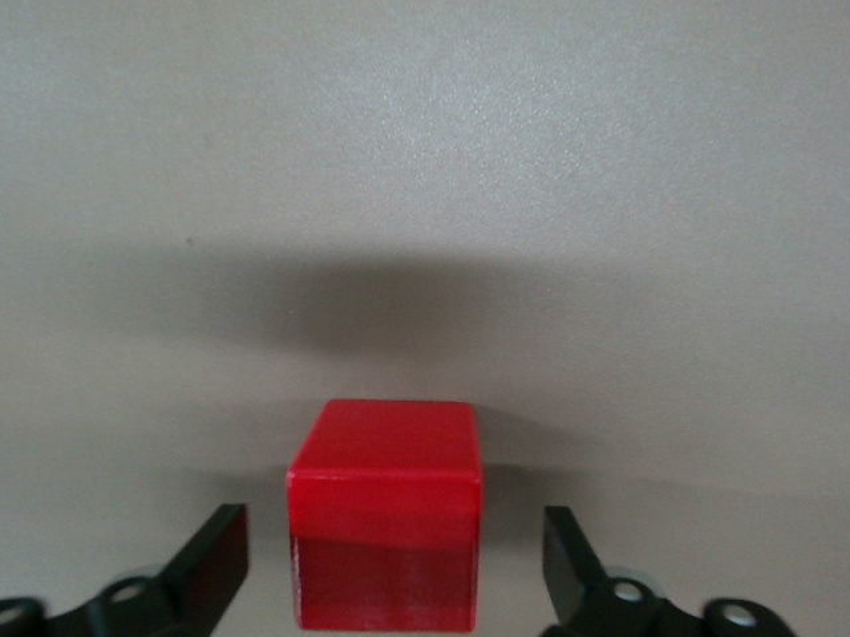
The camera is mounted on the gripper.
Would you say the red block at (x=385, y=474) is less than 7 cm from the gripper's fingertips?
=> yes
